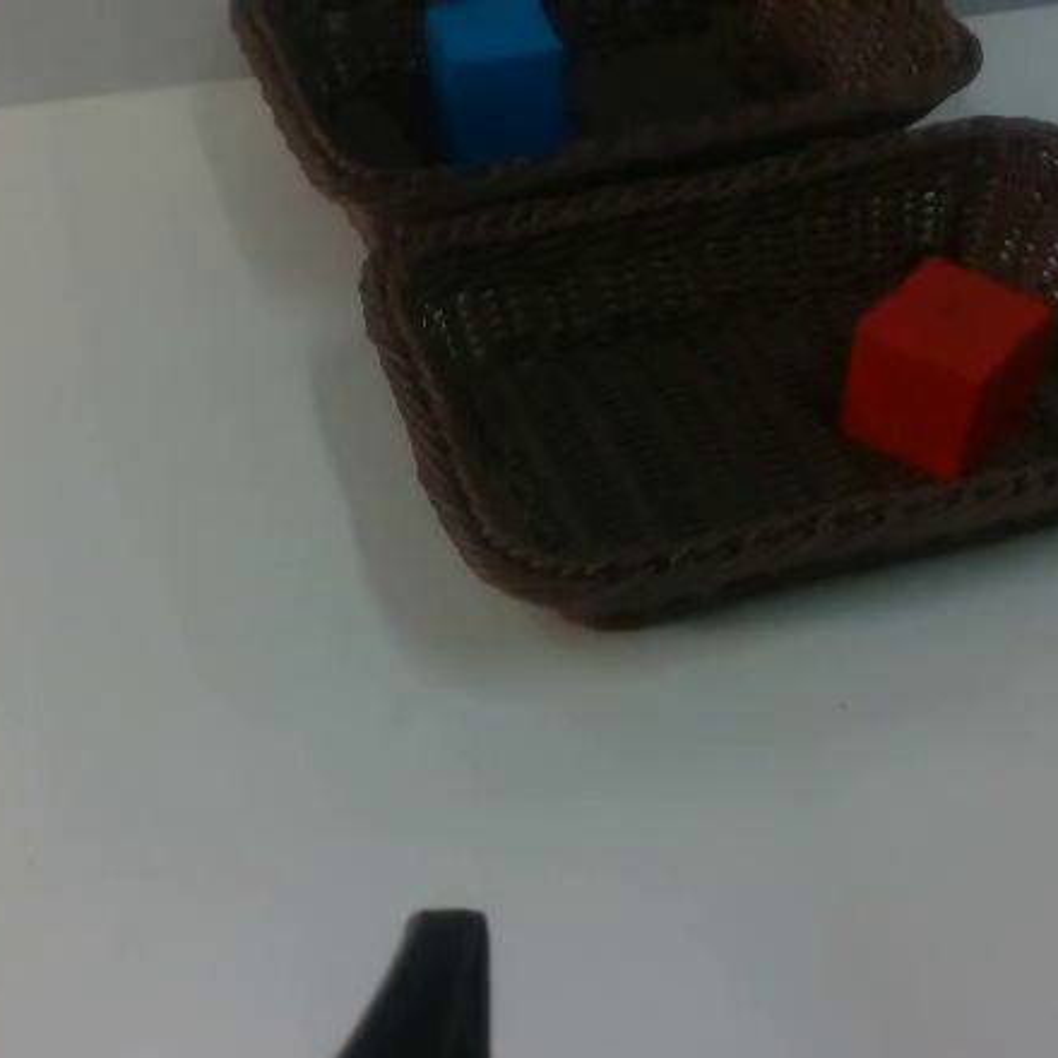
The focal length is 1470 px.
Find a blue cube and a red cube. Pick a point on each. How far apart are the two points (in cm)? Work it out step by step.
Blue cube: pixel (491, 73), depth ≈ 62.1 cm
Red cube: pixel (946, 361), depth ≈ 50.1 cm
Difference in the image plane ≈ 20.7 cm
Depth difference = 62.1 - 50.1 = 12.0 cm
Straight-line distance = √(difference in the image plane² + depth difference²) = √(20.7² + 12.0²) = 23.9 cm
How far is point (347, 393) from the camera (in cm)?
59.1
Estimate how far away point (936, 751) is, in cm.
47.5
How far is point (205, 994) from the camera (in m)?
0.425
